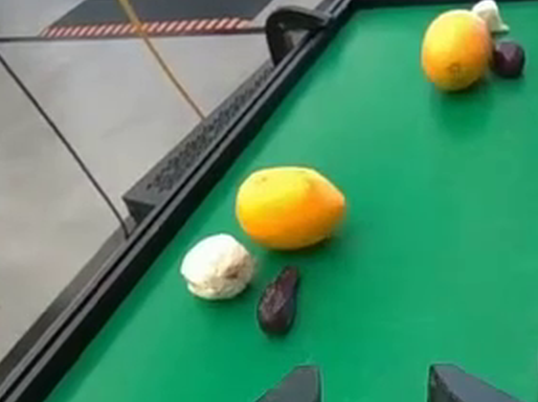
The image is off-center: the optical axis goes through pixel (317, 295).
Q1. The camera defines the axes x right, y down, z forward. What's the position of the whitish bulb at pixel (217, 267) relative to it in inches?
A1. (-2.6, -0.7, 16.0)

